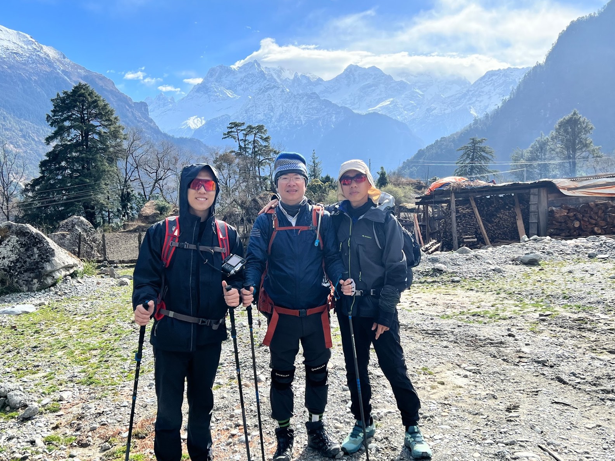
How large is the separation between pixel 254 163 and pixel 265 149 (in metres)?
4.71

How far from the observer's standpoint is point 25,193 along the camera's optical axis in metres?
34.0

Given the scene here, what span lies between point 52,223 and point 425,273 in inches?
1129

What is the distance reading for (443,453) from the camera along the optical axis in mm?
3417

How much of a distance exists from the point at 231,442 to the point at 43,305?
894 cm

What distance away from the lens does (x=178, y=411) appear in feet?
9.91

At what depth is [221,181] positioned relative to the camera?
3.53 m

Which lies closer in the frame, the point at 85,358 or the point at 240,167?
the point at 85,358

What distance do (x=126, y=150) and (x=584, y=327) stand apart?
1692 inches

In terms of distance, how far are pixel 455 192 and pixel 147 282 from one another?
19124 millimetres

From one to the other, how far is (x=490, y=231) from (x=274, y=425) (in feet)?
62.3

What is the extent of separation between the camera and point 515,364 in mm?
5230

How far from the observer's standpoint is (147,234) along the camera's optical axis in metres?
3.06

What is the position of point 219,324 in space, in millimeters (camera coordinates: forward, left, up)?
(3167, 655, -694)

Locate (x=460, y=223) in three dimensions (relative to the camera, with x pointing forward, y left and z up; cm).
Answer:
(2180, -800, 39)

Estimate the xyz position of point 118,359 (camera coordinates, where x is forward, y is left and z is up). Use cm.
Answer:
(633, 279, -190)

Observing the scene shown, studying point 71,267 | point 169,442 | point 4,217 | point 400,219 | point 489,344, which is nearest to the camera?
point 169,442

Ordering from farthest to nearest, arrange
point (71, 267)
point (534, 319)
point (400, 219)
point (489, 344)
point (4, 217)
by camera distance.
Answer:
point (4, 217), point (400, 219), point (71, 267), point (534, 319), point (489, 344)

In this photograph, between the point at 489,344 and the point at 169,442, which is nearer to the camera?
the point at 169,442

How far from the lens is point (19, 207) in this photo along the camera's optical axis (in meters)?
32.5

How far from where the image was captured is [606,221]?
690 inches

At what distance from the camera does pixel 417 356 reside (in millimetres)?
5807
